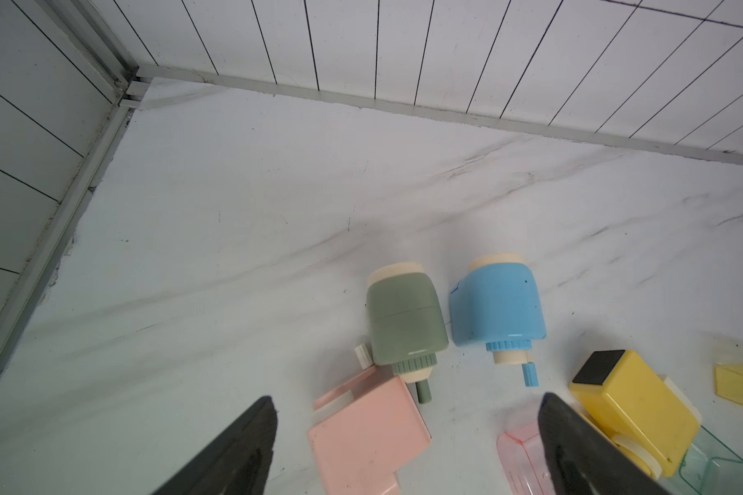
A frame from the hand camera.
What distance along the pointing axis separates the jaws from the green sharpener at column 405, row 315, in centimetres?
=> about 9.2 cm
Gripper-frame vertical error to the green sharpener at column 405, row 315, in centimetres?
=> 3.9 cm down
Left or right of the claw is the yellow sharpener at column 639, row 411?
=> right
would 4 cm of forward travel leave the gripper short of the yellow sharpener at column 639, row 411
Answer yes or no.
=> yes
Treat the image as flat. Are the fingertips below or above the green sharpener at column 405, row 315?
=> below
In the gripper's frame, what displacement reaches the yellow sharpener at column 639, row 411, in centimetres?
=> 20.0 cm right, then 12.7 cm down, then 8.5 cm forward
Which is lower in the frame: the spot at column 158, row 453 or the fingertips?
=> the spot at column 158, row 453
